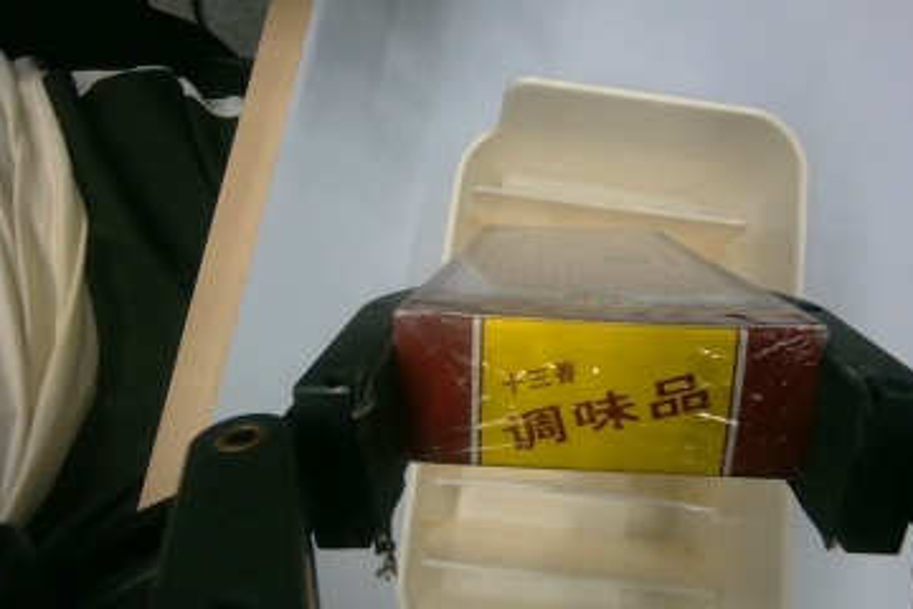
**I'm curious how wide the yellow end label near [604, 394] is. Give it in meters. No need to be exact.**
0.02 m.

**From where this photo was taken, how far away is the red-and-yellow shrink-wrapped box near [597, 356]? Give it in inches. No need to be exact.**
3 in.

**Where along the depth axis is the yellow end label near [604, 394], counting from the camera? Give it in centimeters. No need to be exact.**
7 cm.

